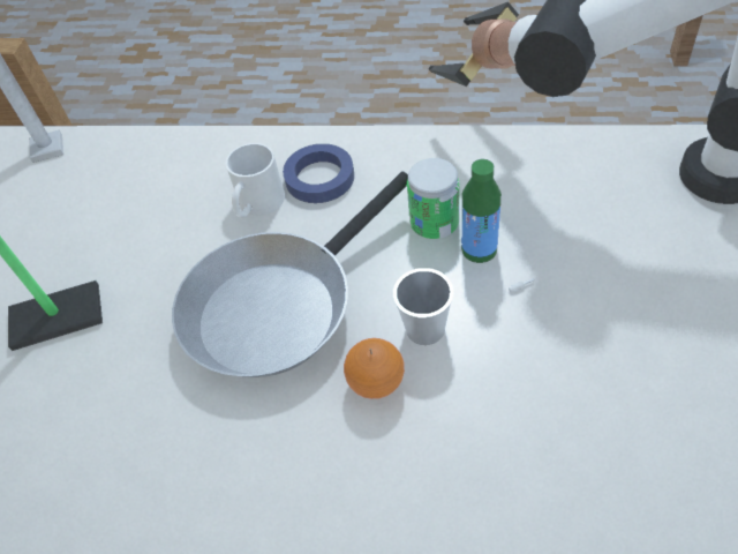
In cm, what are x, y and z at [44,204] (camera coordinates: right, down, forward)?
(-53.3, -11.9, 118.1)

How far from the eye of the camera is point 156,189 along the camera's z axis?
1.178 metres

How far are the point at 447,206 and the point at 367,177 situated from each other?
0.656 ft

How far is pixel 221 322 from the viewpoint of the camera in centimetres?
99.4

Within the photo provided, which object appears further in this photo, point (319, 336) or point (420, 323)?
point (319, 336)

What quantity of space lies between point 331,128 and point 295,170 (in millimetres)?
129

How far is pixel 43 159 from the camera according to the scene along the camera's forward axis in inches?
49.13

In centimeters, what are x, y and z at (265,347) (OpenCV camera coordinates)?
(-14.0, 9.6, 96.1)

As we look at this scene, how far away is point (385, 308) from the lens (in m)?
0.985

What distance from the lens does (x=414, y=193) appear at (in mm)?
996

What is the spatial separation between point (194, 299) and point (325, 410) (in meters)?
0.257

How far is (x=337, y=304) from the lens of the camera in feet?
3.195

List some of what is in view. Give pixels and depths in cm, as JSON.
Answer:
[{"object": "pan", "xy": [268, 298], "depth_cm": 101.2}, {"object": "bottle", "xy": [481, 214], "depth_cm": 93.5}, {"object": "cup", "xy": [423, 300], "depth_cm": 95.2}, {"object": "jar", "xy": [434, 197], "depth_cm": 98.2}]

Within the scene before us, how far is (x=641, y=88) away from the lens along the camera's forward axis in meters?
2.269

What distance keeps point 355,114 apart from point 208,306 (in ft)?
4.725

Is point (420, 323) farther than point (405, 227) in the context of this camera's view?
No

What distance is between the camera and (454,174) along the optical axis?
989mm

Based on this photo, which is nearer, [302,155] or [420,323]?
[420,323]
